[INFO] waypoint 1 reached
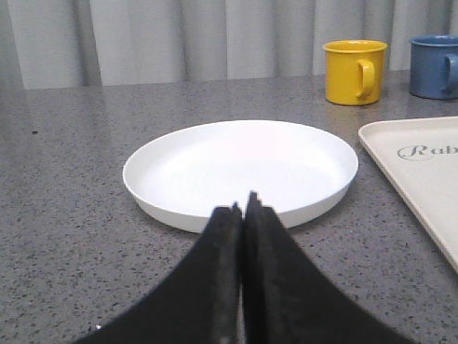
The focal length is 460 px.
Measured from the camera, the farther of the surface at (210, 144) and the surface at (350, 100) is the surface at (350, 100).
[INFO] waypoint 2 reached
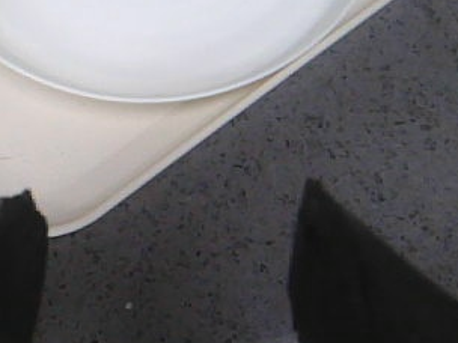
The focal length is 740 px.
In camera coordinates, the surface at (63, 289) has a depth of 0.255m.
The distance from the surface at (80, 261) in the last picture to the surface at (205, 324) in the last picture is 0.048m.
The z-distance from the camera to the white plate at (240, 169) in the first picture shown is 0.408m.
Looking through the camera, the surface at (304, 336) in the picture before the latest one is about 0.066m away.
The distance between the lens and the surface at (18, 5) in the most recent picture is 0.279m.
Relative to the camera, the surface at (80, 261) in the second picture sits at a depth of 0.258m.
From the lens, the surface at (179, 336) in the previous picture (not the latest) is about 0.065m away.
